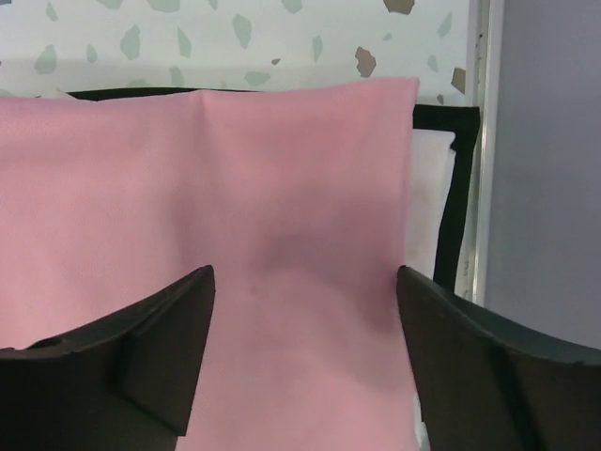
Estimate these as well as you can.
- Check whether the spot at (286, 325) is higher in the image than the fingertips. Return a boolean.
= False
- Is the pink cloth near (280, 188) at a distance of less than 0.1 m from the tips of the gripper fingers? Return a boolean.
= True
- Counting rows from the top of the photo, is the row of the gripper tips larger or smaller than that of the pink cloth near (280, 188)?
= Larger
